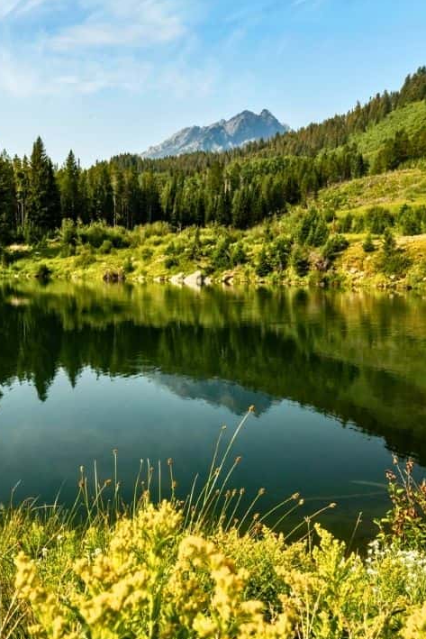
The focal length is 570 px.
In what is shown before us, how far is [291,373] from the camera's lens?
30571 millimetres

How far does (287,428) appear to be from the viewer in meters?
22.3

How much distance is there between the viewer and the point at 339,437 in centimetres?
2143

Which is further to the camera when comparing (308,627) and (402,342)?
(402,342)

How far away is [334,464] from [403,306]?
3415 cm

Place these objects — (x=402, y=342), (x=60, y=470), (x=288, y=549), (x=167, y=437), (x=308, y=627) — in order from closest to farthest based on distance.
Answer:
(x=308, y=627), (x=288, y=549), (x=60, y=470), (x=167, y=437), (x=402, y=342)

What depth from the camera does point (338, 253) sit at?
243ft

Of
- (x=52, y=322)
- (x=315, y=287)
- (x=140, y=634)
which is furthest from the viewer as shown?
(x=315, y=287)

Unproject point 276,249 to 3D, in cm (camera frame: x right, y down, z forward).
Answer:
(818, -957, 7597)

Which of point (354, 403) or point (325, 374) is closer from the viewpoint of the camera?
point (354, 403)

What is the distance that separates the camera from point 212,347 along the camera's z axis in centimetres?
3635

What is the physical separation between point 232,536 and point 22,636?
4998 mm

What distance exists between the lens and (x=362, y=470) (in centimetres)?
1868

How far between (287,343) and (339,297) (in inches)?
899

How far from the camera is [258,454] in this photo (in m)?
19.5

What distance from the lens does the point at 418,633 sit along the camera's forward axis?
10.2 feet

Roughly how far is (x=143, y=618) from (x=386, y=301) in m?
53.8

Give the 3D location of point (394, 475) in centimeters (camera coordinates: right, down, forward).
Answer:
(503, 409, 1792)

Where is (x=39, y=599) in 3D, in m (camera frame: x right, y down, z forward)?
(-0.70, 1.07, 2.57)

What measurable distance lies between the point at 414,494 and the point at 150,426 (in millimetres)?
11494

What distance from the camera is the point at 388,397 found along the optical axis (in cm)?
2609

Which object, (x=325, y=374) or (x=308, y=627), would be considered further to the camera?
(x=325, y=374)

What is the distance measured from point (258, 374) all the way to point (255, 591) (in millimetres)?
23263
